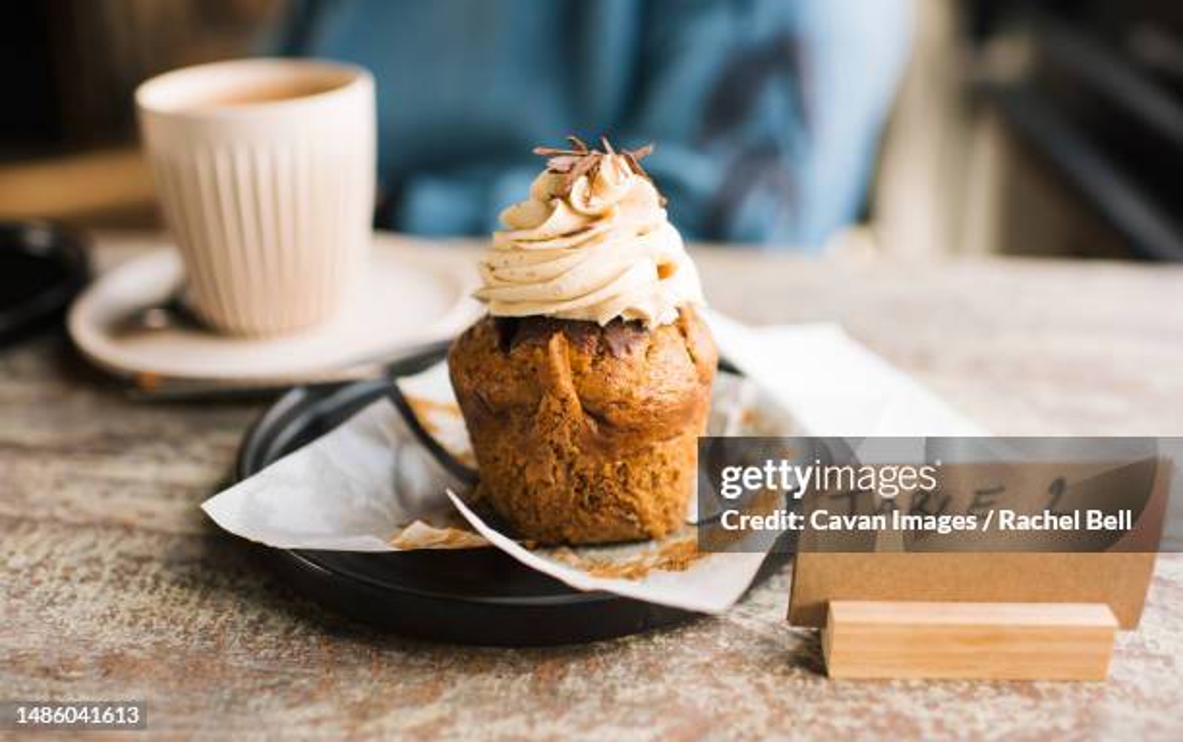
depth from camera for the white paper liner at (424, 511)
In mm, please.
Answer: 489 millimetres
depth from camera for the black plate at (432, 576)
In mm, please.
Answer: 446 millimetres
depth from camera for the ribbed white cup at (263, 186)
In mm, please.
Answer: 576 millimetres
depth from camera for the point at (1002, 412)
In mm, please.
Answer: 572 millimetres
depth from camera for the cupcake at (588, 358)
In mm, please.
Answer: 471 millimetres
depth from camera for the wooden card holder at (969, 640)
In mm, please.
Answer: 429 millimetres
